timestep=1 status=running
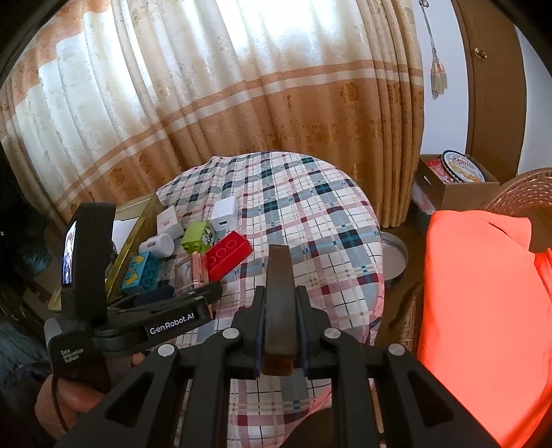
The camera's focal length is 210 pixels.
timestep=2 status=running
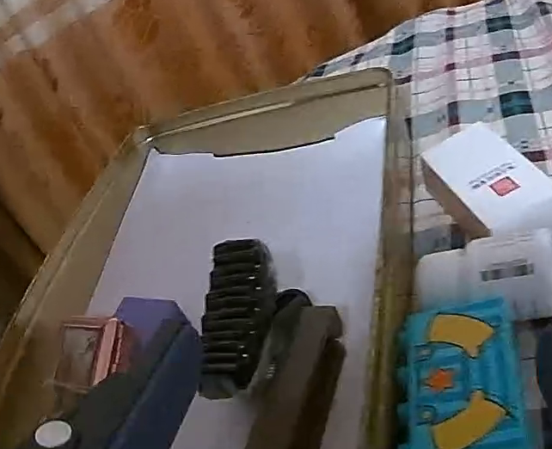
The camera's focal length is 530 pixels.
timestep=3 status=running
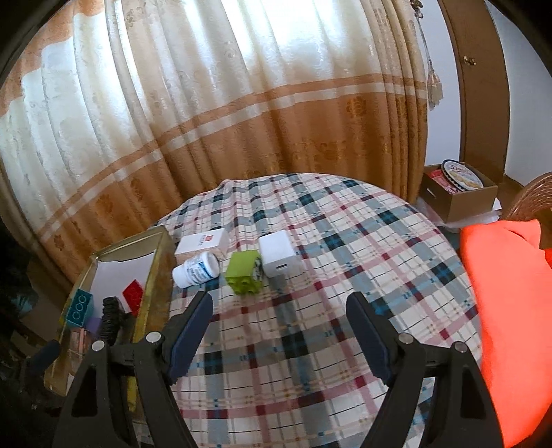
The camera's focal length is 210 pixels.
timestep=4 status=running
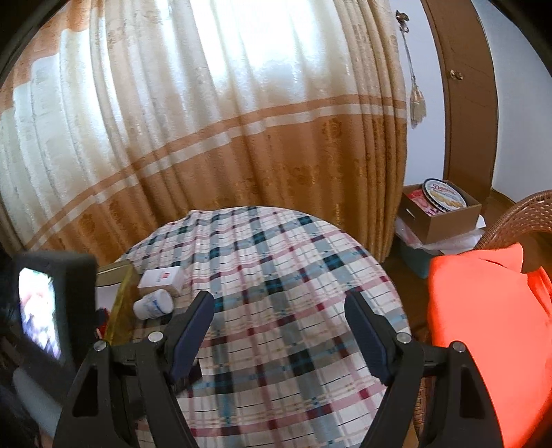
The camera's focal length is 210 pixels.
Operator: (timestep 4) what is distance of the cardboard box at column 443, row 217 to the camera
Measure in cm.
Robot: 64.1 cm
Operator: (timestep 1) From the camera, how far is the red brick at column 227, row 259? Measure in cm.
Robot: 23.0 cm
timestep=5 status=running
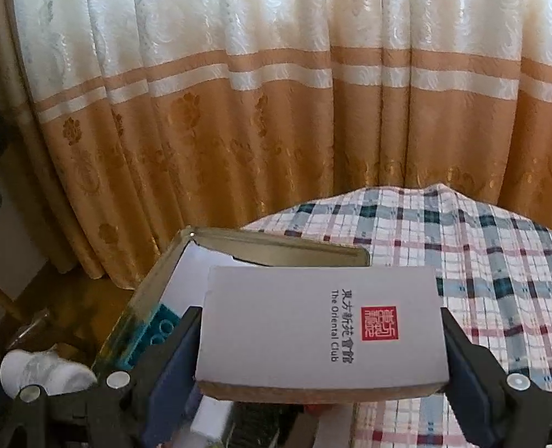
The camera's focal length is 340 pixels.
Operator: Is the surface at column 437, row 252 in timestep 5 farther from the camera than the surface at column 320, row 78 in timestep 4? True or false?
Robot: false
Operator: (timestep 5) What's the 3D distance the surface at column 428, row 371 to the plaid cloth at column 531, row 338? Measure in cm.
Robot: 25.9 cm
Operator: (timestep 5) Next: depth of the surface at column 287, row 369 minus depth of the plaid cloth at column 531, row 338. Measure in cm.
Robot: -14.9 cm
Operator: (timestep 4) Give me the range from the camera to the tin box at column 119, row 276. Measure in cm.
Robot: 31.7 cm
